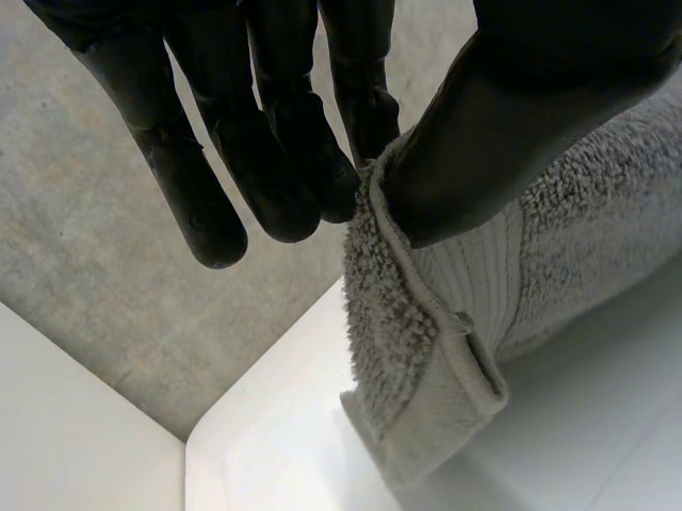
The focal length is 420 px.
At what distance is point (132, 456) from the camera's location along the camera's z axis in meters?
0.533

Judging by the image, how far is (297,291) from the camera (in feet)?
2.353

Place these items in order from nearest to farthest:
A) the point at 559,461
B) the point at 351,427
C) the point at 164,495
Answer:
the point at 559,461 → the point at 351,427 → the point at 164,495

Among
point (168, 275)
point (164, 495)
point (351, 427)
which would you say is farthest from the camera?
point (168, 275)

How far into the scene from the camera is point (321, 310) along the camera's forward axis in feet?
2.250

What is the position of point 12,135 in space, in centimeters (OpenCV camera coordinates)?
(-43.5, -16.3, 54.7)

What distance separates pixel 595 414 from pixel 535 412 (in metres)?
0.038

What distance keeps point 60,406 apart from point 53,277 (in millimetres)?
186

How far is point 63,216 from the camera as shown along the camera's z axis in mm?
580

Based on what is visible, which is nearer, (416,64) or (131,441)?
(131,441)

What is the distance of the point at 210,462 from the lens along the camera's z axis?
0.546m

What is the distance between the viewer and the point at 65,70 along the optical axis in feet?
1.839

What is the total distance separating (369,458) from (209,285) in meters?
0.407

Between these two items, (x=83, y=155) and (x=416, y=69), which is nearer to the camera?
(x=83, y=155)

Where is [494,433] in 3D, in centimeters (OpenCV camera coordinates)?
(10.6, 12.2, 28.9)

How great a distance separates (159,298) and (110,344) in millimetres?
96

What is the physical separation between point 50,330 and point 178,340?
17.3cm

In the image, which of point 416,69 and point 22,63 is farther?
point 416,69

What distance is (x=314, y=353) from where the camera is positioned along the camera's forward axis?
0.581 meters

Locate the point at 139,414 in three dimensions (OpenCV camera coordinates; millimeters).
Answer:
(-304, 233, 621)

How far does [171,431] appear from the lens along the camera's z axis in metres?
0.665

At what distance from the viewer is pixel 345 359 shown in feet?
1.684
